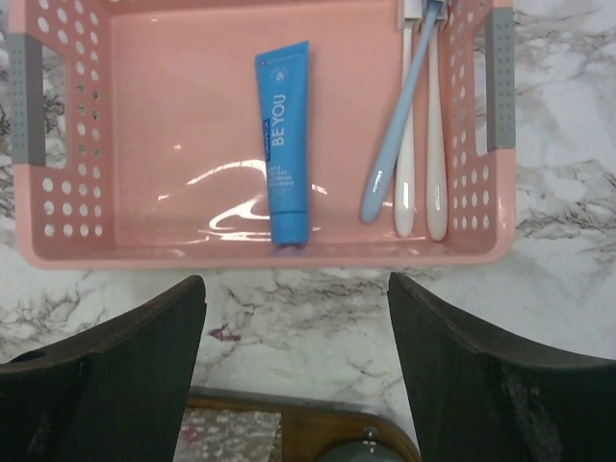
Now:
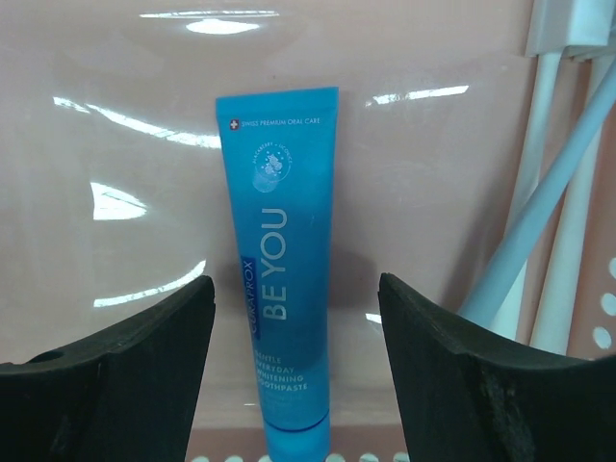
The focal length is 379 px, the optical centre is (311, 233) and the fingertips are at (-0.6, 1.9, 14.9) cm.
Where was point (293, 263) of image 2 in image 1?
[288, 117]
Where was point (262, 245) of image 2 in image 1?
[273, 111]
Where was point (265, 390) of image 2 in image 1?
[271, 189]
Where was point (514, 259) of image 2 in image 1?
[400, 113]
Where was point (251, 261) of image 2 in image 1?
[267, 120]
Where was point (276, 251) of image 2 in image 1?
[279, 112]
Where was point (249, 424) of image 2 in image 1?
[262, 242]
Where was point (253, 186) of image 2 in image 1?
[270, 86]
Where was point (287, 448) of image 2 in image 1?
[283, 223]
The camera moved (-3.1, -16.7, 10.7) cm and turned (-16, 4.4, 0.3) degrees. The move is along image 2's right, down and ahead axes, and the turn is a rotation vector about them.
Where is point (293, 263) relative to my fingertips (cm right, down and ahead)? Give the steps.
Same point in image 1: (288, 117)
Lens distortion: small
Corrected for the turn = (288, 117) rotated by (16, -4.4, -0.3) degrees = (252, -15)
Disparity in y = -15 − 263 = -278 px
Pixels from centre = -15 − 233 = -248 px
Depth = (focal length × move down − pixels from centre × move ahead) ÷ disparity = (379 × (-16.7) − (-248) × 10.7) ÷ (-278) = (-6329.3 − (-2653.6)) ÷ (-278) = -3675.7 ÷ (-278) = 13.2 cm
Right of the camera = (x − centre x) × depth ÷ focal length = (293 − 311) × 13.2 ÷ 379 = -0.6 cm
Down from the camera = (y − centre y) × depth ÷ focal length = (263 − 233) × 13.2 ÷ 379 = 1.0 cm
Offset = (right, down, depth) − fingertips = (-0.6, 1.0, 13.2) − (-0.6, 1.9, 14.9) = (0.0, -0.9, -1.7) cm
Would closing now pinch that exact spot? no
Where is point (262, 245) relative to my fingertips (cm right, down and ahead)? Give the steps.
Same point in image 1: (273, 111)
Lens distortion: small
Corrected for the turn = (273, 111) rotated by (16, -4.4, -0.3) degrees = (234, -23)
Disparity in y = -23 − 245 = -268 px
Pixels from centre = -23 − 233 = -256 px
Depth = (focal length × move down − pixels from centre × move ahead) ÷ disparity = (379 × (-16.7) − (-256) × 10.7) ÷ (-268) = (-6329.3 − (-2739.2)) ÷ (-268) = -3590.1 ÷ (-268) = 13.4 cm
Right of the camera = (x − centre x) × depth ÷ focal length = (262 − 311) × 13.4 ÷ 379 = -1.7 cm
Down from the camera = (y − centre y) × depth ÷ focal length = (245 − 233) × 13.4 ÷ 379 = 0.4 cm
Offset = (right, down, depth) − fingertips = (-1.7, 0.4, 13.4) − (-0.6, 1.9, 14.9) = (-1.1, -1.5, -1.5) cm
Would closing now pinch that exact spot? no
